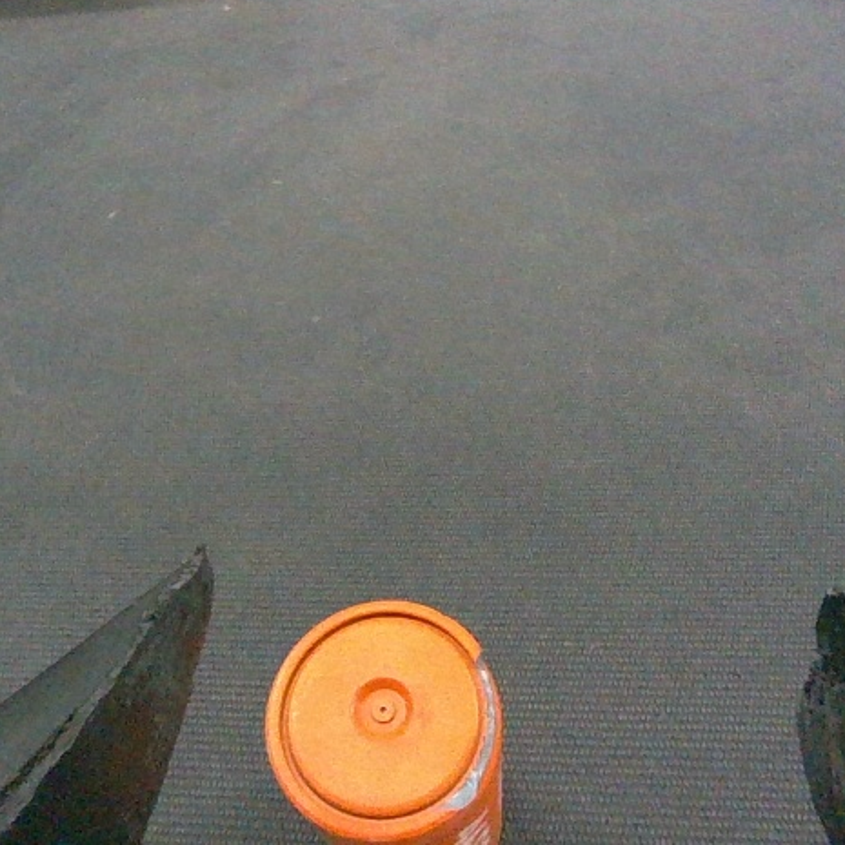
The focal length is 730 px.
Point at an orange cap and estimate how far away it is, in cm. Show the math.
Pixel: (382, 718)
Edge pixels: (266, 721), (498, 721)
Size in the image = 498 − 266 = 232 px
Actual size ≈ 4.4 cm
Distance = focal length × actual size ÷ size in the image = 730 × 4.4 ÷ 232 = 13.8 cm
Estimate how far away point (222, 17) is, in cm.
73.8
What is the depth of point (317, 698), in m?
0.140
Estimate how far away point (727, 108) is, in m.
0.502
